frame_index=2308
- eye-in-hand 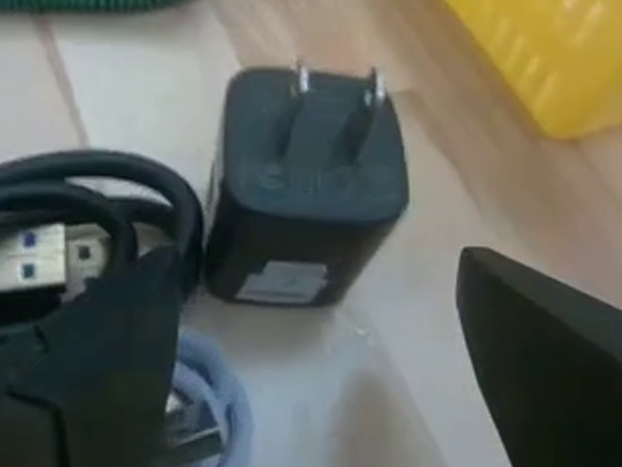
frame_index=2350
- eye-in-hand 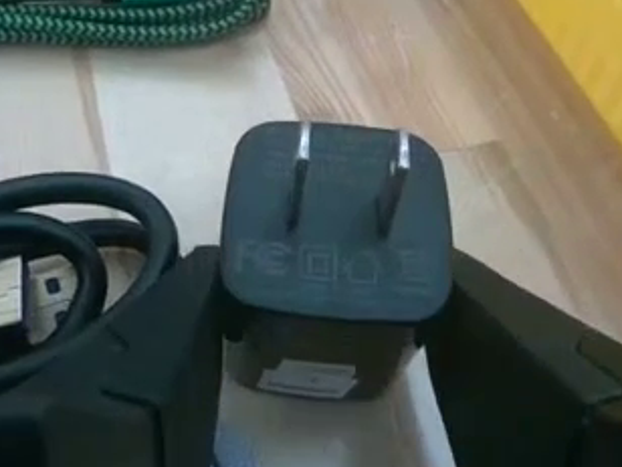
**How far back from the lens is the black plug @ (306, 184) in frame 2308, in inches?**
About 4 inches.

